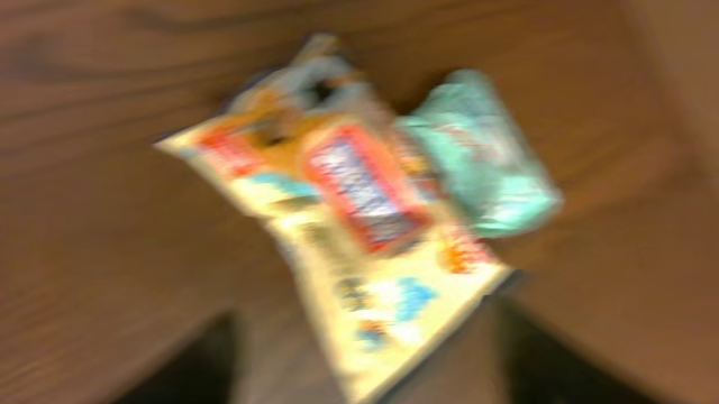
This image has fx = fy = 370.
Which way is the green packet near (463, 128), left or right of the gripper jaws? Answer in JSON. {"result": "right"}
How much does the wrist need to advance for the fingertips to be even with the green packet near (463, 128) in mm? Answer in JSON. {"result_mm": 192}
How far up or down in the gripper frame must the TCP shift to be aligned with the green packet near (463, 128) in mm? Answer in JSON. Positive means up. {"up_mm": 9}
